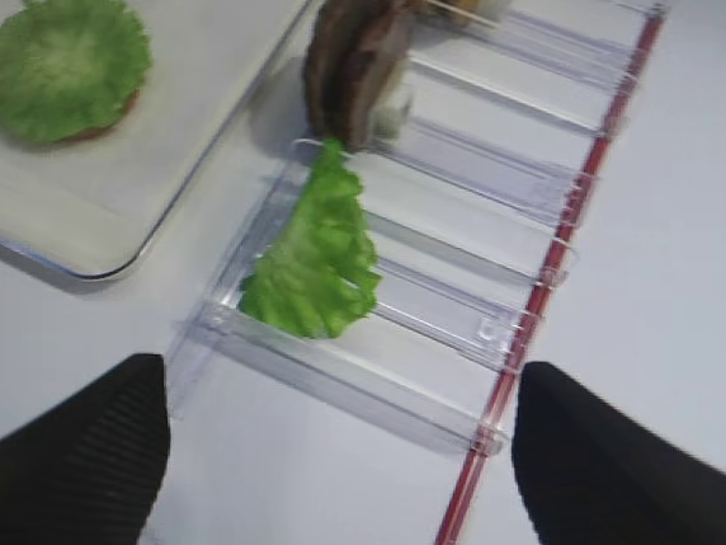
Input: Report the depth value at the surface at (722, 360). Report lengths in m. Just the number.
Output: 0.363
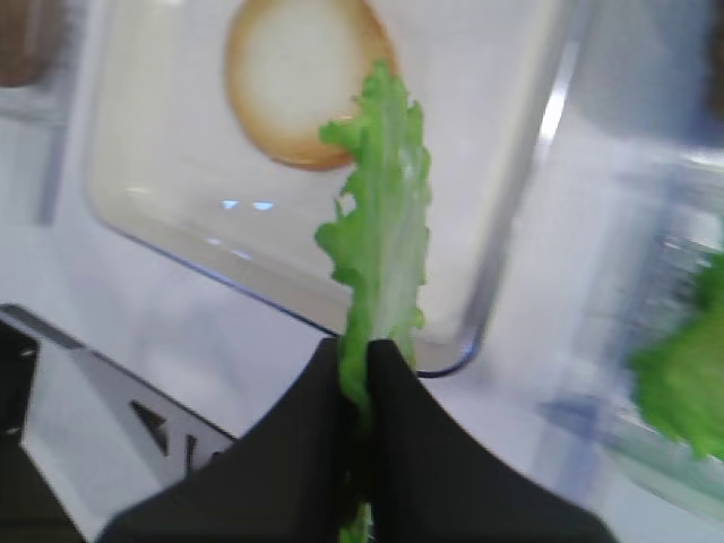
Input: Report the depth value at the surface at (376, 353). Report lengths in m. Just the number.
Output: 0.109
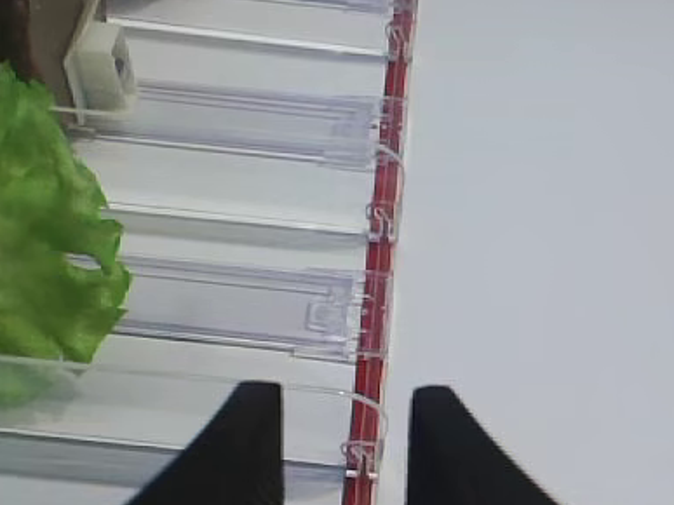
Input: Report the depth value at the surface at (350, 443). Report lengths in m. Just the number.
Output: 0.304
